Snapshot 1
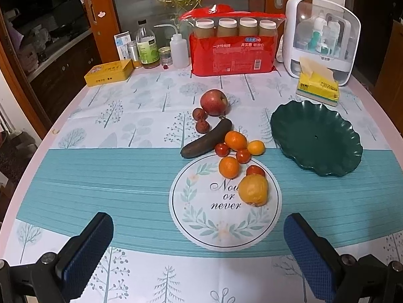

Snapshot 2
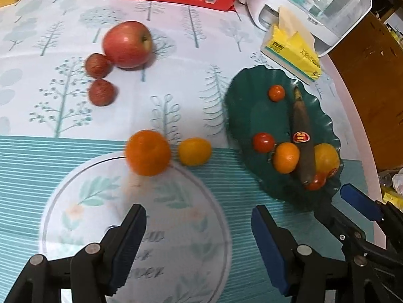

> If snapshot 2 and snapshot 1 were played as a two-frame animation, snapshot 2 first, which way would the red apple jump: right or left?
right
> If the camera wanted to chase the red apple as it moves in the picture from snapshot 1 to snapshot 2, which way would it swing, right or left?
left
